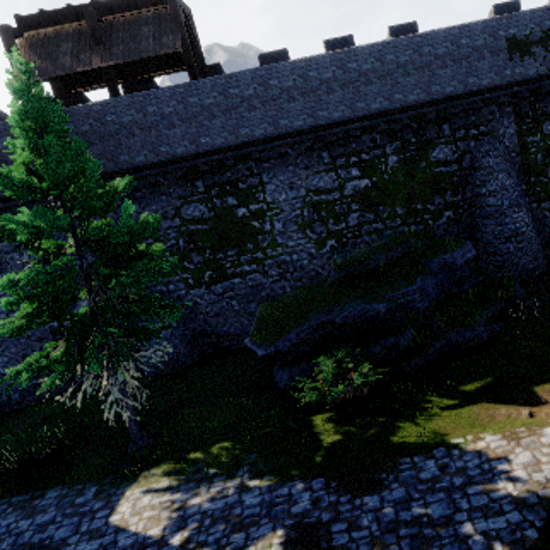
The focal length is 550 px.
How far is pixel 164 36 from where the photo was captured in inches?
820

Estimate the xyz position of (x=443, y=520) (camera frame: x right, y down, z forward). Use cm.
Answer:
(323, 461, 1033)

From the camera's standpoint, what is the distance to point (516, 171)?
69.1 feet

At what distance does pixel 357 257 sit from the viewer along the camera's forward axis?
18756mm

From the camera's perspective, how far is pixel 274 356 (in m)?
17.8

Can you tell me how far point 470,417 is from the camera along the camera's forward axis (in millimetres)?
13335

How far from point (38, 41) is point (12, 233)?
434 inches

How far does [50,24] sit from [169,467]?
17.2 meters

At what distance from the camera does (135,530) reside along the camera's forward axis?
13372 millimetres

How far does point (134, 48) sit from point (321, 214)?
9209 mm

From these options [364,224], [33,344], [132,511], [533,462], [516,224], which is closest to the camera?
[533,462]

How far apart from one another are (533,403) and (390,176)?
1126 centimetres

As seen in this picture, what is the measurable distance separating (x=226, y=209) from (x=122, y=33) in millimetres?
7585

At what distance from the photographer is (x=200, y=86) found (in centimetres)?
2053

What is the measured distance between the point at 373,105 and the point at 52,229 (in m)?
12.1

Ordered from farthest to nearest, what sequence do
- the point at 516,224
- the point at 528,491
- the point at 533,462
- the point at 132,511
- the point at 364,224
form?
the point at 364,224
the point at 516,224
the point at 132,511
the point at 533,462
the point at 528,491

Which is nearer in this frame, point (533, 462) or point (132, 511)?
point (533, 462)

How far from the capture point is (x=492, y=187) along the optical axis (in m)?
20.4

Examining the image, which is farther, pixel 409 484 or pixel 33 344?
pixel 33 344

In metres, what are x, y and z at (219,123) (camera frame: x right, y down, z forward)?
(-1.94, -5.73, 20.84)

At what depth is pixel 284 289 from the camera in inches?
904

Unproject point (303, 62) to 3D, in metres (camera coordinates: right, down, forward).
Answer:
(1.11, -7.99, 20.02)

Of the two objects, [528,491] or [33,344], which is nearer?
[528,491]
